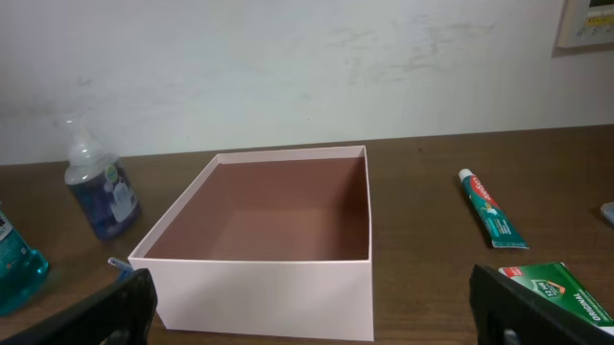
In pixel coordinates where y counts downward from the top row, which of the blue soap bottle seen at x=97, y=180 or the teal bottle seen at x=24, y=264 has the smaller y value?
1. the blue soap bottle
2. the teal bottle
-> 1
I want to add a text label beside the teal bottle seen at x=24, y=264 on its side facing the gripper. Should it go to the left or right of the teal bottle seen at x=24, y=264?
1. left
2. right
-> 2
